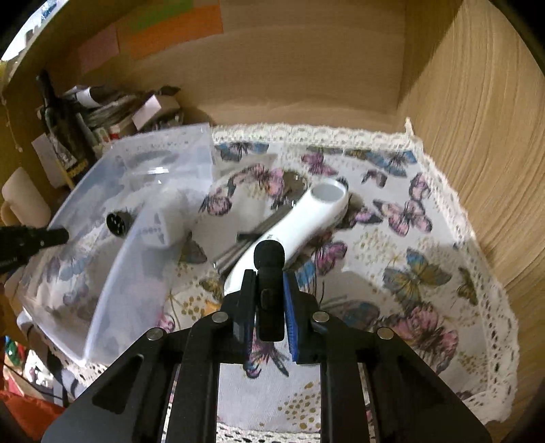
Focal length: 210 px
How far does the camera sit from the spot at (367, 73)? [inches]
10.3 inches
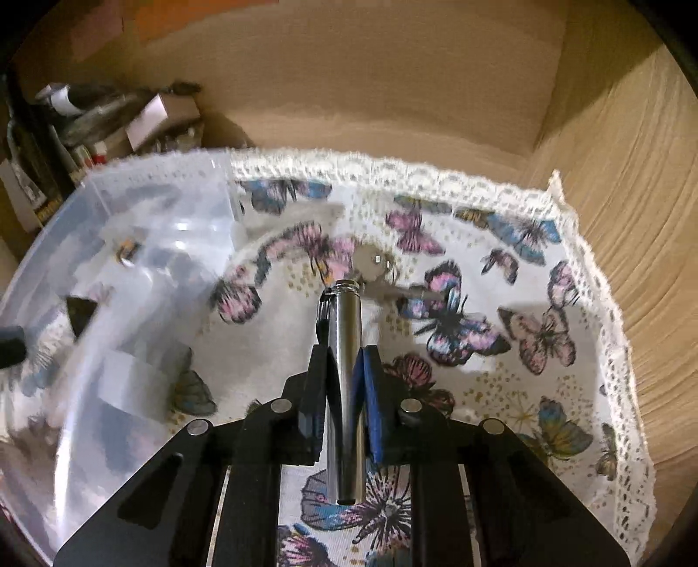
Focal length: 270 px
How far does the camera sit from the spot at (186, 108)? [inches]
9.1 inches
